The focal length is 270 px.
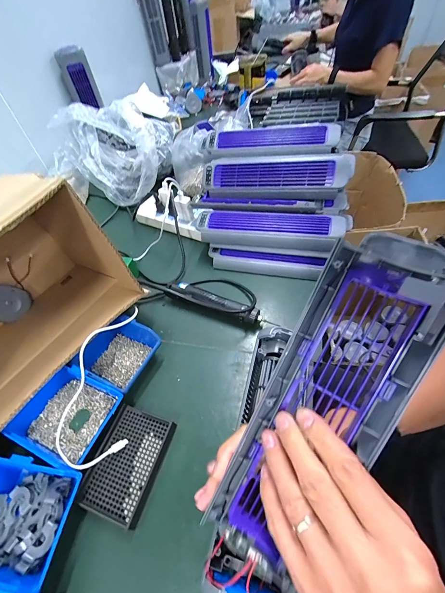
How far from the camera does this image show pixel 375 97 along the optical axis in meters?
1.40

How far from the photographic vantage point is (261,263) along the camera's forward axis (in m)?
0.58

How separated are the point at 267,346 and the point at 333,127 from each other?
1.751 feet

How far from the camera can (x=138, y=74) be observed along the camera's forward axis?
1445mm

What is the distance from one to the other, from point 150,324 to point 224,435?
255mm

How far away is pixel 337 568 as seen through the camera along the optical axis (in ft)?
0.48

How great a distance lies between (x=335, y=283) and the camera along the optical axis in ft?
0.66

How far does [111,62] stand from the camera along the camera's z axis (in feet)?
4.76

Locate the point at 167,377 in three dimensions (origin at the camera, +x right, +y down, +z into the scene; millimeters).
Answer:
(-96, 143, 453)

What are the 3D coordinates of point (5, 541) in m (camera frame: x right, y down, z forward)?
(-0.275, 0.312, 0.314)

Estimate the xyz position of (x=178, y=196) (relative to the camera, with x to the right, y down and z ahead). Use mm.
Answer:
(-106, -237, 658)

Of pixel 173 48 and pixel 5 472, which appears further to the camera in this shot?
pixel 173 48

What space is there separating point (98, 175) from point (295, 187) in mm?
566

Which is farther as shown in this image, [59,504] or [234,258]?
[234,258]

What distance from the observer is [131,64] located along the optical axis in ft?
4.68

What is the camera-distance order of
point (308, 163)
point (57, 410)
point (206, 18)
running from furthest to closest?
1. point (206, 18)
2. point (308, 163)
3. point (57, 410)

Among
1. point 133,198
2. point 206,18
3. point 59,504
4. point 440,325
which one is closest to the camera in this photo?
point 440,325

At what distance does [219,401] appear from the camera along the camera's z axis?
42.1 centimetres

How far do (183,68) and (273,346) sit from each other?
151.9 centimetres

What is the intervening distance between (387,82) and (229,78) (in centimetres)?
100.2

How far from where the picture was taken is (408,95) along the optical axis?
1.84 m

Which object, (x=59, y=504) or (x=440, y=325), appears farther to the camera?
(x=59, y=504)

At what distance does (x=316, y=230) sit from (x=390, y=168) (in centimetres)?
106.3
